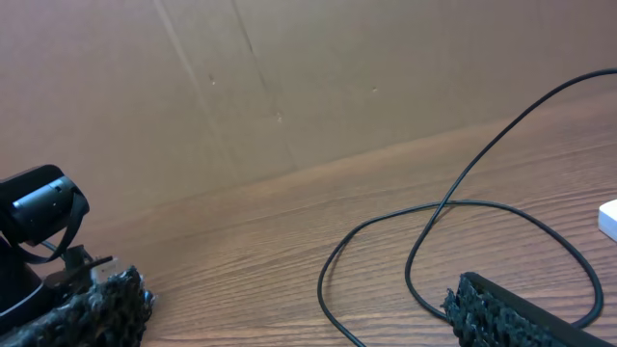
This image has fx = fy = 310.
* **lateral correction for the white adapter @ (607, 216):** right
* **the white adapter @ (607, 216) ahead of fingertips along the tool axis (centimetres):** 16.7
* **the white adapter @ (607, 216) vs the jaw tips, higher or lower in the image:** higher
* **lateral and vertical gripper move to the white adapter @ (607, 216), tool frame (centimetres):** 26.9 to the right and 8.0 down
